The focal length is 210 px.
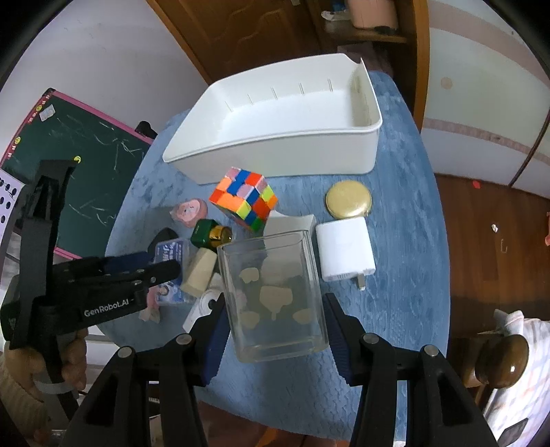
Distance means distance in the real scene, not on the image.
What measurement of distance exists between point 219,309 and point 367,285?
6.11 inches

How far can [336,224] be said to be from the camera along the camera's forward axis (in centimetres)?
20.3

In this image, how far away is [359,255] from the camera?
0.608 feet

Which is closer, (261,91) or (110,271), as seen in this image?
(110,271)

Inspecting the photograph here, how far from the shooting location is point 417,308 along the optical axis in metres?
0.172

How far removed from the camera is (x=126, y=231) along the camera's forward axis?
1.244 ft

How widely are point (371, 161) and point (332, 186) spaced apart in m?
0.057

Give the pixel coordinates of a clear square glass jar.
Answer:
(273,295)

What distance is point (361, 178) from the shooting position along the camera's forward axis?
0.798 ft

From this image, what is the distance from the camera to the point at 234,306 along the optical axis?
0.109 metres

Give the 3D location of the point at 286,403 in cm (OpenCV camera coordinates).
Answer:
(0.8, 17.0, 17.7)

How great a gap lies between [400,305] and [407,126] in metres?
0.264

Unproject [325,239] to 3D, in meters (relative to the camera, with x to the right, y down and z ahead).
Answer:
(0.045, -0.003, 0.202)

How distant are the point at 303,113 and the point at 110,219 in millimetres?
626

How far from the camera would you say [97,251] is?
1.555ft

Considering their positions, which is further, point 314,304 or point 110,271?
point 110,271

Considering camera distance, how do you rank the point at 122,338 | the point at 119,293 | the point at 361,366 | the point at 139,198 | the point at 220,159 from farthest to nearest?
the point at 139,198, the point at 122,338, the point at 220,159, the point at 119,293, the point at 361,366

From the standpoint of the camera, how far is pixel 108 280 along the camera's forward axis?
11.0cm
